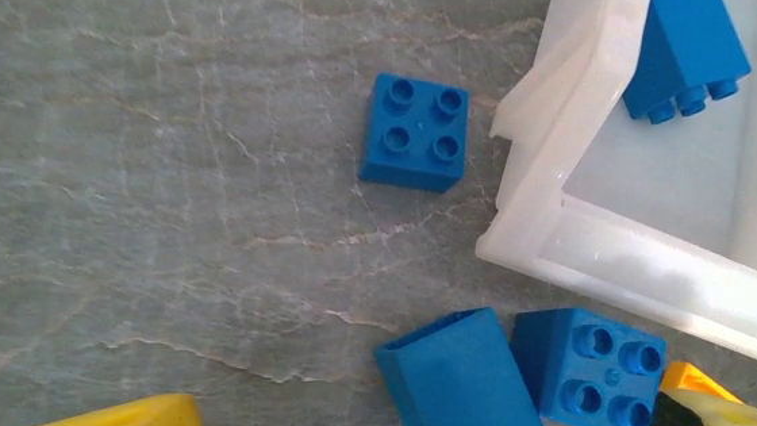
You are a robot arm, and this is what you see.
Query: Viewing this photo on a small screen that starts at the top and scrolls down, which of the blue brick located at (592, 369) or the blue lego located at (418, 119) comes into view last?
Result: the blue brick
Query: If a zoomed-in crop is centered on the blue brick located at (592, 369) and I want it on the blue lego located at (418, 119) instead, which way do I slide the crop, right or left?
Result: left
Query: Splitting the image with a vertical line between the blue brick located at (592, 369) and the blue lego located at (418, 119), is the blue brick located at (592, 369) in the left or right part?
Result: right
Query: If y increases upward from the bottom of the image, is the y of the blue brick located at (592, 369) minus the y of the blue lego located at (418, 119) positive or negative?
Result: negative
